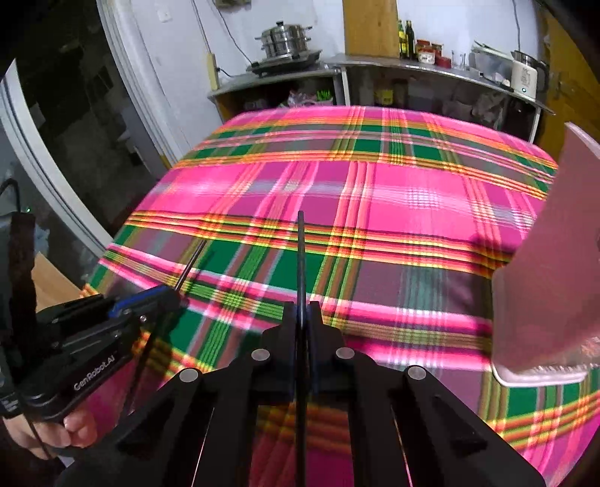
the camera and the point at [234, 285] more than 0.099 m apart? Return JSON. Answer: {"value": true}
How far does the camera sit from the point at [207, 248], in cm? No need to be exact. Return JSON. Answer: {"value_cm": 22}
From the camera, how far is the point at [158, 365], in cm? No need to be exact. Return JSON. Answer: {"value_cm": 15}
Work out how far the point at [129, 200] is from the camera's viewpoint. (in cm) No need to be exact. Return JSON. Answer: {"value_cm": 188}
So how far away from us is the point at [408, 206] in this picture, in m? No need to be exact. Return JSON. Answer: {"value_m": 0.20}
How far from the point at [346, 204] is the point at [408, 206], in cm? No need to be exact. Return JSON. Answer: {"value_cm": 6}
